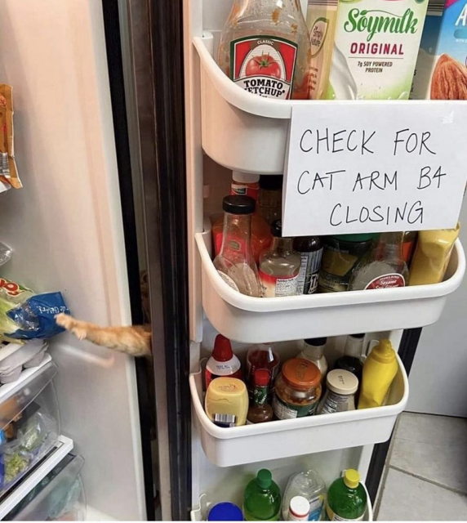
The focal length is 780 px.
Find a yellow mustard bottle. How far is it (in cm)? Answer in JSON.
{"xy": [378, 375], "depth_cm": 120.3}
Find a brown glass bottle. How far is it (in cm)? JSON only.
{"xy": [309, 262], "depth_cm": 104.4}
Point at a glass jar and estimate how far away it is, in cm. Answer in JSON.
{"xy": [296, 390], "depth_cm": 118.3}
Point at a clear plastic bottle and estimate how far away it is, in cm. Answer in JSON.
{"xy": [238, 247], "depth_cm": 102.7}
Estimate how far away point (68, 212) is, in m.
1.131
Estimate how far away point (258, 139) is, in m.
0.909
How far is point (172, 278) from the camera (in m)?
1.121
